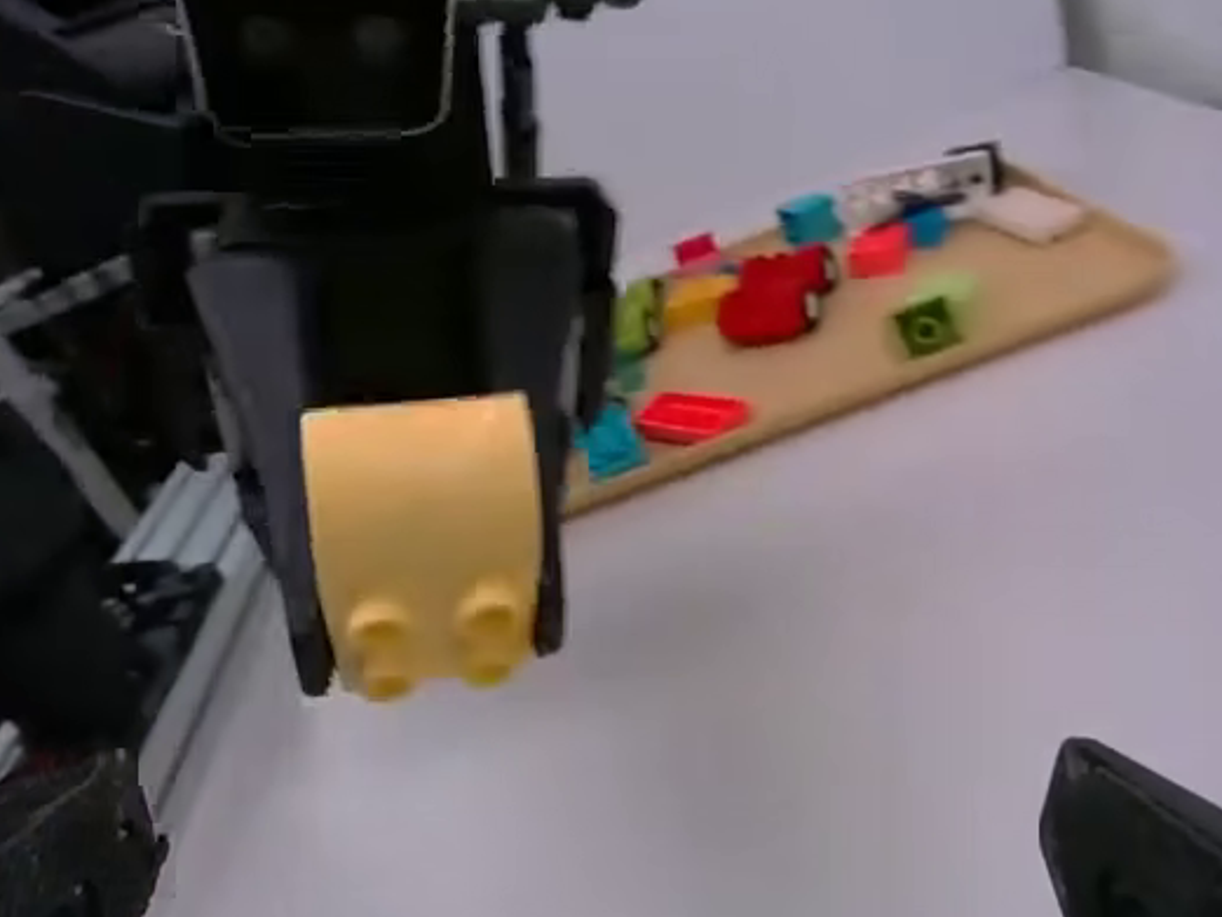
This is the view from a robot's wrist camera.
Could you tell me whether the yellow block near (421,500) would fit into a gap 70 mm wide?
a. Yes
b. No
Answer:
a. Yes
